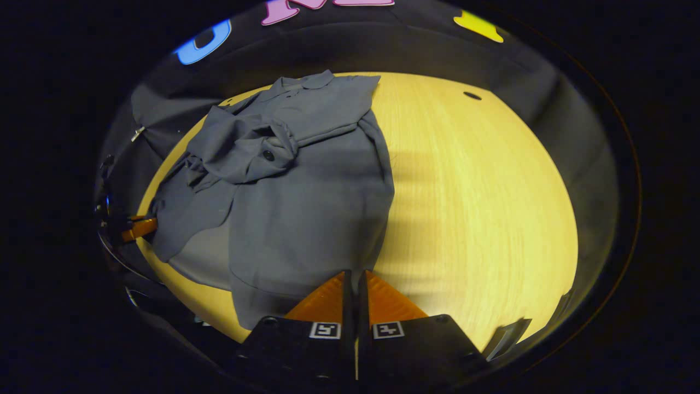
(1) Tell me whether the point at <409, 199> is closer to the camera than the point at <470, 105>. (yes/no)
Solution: Yes.
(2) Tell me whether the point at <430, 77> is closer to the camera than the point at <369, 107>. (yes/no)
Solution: No.
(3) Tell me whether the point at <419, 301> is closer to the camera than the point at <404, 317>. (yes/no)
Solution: No.
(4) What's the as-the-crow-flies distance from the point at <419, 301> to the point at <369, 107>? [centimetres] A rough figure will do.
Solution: Approx. 32 cm.
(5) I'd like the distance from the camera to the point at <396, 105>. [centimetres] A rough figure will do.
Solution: Approx. 28 cm.
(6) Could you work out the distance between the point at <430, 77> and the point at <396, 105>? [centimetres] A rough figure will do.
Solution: Approx. 29 cm.
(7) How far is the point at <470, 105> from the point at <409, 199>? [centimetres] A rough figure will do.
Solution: Approx. 34 cm.
